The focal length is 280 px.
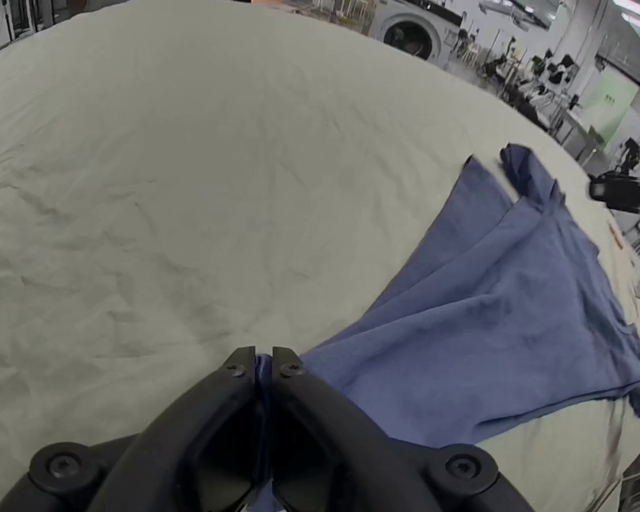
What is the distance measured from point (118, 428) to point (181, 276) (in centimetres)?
9.4

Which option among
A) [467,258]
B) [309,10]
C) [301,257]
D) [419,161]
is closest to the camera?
[301,257]

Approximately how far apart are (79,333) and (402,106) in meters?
0.48

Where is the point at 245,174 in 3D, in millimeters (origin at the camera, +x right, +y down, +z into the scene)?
(-57, -64, 209)

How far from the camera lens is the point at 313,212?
0.21 meters

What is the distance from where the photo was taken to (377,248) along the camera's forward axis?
0.21 metres

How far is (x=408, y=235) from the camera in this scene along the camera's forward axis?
9.23 inches

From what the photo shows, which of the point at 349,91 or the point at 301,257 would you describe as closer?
the point at 301,257

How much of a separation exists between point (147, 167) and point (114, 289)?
10.3cm

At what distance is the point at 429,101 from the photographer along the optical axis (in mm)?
468

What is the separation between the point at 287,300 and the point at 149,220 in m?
0.10

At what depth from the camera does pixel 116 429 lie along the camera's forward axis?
99mm

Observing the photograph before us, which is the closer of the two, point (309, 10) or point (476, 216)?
point (476, 216)

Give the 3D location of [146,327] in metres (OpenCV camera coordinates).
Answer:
(-0.091, 0.042, 0.130)

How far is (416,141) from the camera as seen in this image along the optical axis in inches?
13.35

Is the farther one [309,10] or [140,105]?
[309,10]

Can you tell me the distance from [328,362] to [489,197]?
297mm

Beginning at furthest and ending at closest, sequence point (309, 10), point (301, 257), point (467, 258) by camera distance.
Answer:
1. point (309, 10)
2. point (467, 258)
3. point (301, 257)

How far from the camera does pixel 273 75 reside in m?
0.33

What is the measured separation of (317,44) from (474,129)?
14.42 inches

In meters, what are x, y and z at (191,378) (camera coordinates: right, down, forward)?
(-0.063, 0.065, 0.127)

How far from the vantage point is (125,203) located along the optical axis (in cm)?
15.8

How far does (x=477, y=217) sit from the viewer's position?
28.5 centimetres
